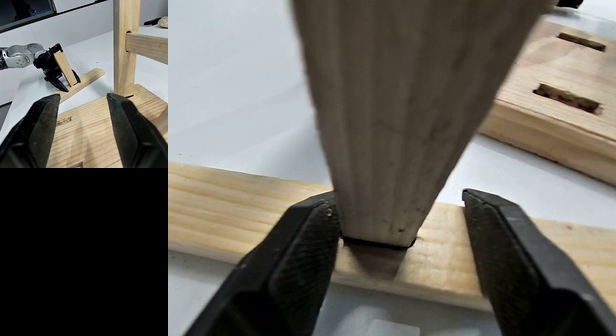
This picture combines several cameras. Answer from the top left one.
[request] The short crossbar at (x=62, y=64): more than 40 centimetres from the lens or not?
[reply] No
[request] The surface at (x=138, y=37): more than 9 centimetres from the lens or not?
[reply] Yes
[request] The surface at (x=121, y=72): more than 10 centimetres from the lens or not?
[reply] Yes
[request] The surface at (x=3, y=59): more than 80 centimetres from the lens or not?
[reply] No
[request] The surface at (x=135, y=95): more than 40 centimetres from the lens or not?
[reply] No
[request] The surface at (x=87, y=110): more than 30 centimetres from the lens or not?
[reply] No
